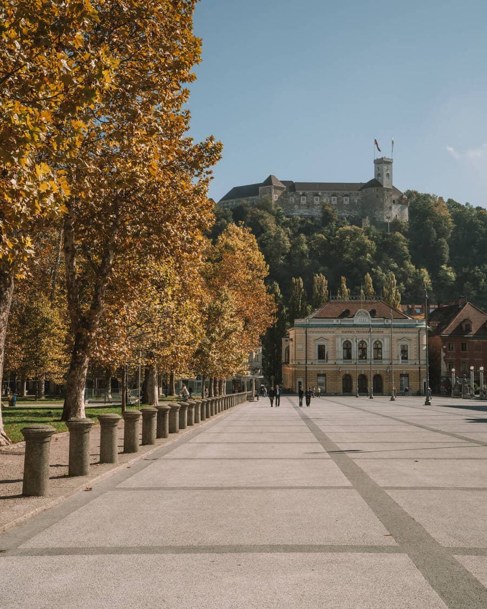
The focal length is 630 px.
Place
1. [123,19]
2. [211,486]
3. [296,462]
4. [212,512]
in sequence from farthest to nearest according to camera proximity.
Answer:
1. [123,19]
2. [296,462]
3. [211,486]
4. [212,512]

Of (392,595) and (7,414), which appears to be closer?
(392,595)

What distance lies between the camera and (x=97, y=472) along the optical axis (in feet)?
36.1

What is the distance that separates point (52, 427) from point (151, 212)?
11324 mm

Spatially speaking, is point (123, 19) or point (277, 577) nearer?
point (277, 577)

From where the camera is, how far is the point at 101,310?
2039 centimetres

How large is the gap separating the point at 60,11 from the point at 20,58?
66.9 inches

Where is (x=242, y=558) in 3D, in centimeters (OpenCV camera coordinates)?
(-1, 238, 586)

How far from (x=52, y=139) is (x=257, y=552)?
6.67 meters

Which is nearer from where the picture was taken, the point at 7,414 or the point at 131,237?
the point at 131,237

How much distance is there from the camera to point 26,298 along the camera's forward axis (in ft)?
155

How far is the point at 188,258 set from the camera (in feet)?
68.2

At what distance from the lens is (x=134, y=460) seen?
13.0 meters

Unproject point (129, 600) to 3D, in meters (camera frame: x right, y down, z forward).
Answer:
(-0.88, 2.26, 4.80)

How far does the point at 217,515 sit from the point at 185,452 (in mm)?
7235

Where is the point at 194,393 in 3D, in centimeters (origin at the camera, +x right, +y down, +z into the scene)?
(-606, 1105, 7756)

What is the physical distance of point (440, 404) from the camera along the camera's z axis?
164 feet

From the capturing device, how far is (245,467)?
12.1m

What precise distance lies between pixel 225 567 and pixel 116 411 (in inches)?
1128

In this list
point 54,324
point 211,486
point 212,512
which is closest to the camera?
point 212,512

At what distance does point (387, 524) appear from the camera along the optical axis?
7.22 m

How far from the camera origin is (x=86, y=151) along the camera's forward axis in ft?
51.3

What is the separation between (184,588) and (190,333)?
24.9 m
